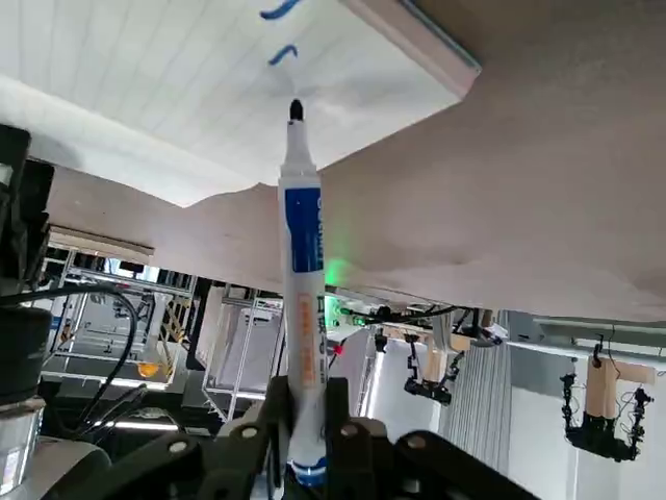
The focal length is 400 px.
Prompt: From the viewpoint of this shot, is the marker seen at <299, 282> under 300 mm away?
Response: yes

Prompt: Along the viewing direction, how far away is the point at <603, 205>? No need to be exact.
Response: I'd estimate 206 mm.

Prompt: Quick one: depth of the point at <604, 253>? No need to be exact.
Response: Somewhere near 279 mm.

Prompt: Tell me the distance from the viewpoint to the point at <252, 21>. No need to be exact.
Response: Around 107 mm.

